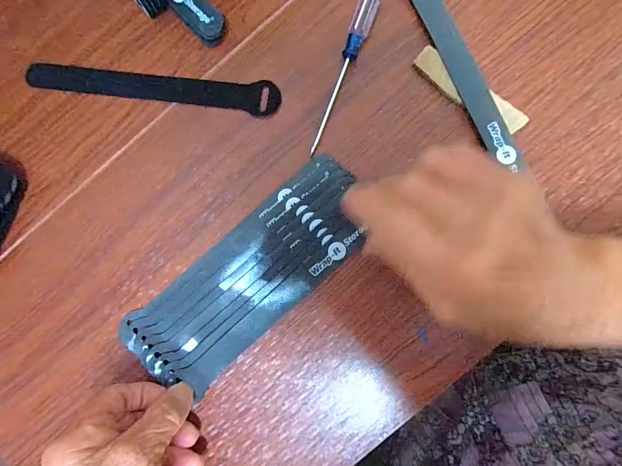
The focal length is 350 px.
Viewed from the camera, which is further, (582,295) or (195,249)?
(195,249)

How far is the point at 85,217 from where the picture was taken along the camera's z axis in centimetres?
26.8

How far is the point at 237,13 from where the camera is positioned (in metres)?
0.262

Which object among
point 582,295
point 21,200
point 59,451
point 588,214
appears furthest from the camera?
point 21,200

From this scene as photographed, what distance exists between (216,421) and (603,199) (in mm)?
313

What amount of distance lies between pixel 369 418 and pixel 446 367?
6.5cm

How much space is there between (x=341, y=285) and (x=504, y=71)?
0.631 ft

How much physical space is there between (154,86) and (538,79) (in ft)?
0.925

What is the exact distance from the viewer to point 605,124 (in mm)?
239

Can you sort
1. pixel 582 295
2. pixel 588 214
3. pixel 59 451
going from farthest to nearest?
pixel 588 214 → pixel 59 451 → pixel 582 295

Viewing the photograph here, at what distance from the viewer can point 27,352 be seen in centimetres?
26.9

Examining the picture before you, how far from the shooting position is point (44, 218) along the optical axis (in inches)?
10.63

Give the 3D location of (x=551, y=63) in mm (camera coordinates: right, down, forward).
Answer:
(170, -120, 244)

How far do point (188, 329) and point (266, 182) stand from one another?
12.1 cm

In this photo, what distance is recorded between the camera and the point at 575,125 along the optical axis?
242mm

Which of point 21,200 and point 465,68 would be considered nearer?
point 465,68

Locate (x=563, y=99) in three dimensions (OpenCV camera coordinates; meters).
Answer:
(0.178, -0.094, 0.243)

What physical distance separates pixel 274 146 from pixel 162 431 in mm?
200

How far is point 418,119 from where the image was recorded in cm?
25.1

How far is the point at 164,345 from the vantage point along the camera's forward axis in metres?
0.255

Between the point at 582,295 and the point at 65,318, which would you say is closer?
the point at 582,295

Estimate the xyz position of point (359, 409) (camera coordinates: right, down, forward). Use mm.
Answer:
(34, 124, 244)

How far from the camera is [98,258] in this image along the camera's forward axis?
0.266m
